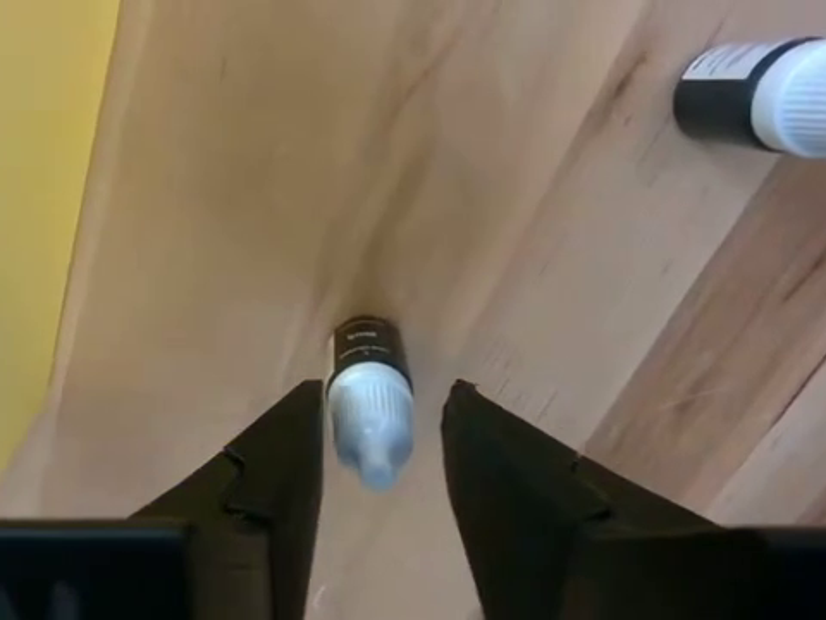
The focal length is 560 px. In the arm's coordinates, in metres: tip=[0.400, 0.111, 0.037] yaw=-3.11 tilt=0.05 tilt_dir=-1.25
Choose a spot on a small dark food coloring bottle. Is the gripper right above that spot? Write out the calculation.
Small dark food coloring bottle: at (790, 95)
Where the gripper would land: (393, 412)
Gap right in the image ~ 0.060 m
Gap up in the image ~ 0.057 m
Image right, in the arm's axes = (cos(yaw), sin(yaw)) = (cos(-3.11), sin(-3.11)) = (-1.000, -0.032)
Image up, in the arm's axes = (-sin(yaw), cos(yaw)) = (0.032, -1.000)
Move = gap right * image right + gap up * image up = 0.060 * (-1.000, -0.032) + 0.057 * (0.032, -1.000) = (-0.058, -0.059) m
New position = tip + move = (0.400, 0.111) + (-0.058, -0.059) = (0.342, 0.052) m
Distance to move = sqrt((-0.058)**2 + (-0.059)**2) = 0.083 m
Lined up (within 0.02 m)? 0.083 >= 0.02, so no
